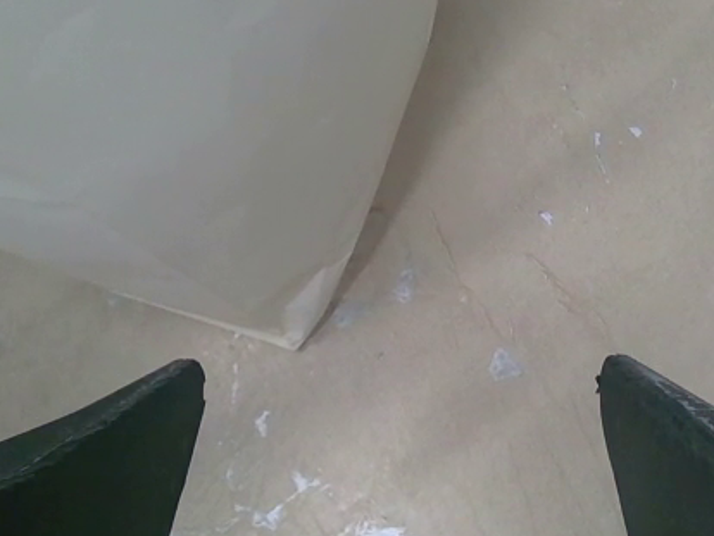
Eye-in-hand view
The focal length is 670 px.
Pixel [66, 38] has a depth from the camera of 18.7 centimeters.
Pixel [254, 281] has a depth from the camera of 31.6 centimeters.
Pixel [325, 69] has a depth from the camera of 25.2 centimeters.
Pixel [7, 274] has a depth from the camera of 42.2 centimeters.
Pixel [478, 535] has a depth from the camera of 33.9 centimeters.
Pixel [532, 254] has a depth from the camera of 36.1 centimeters.
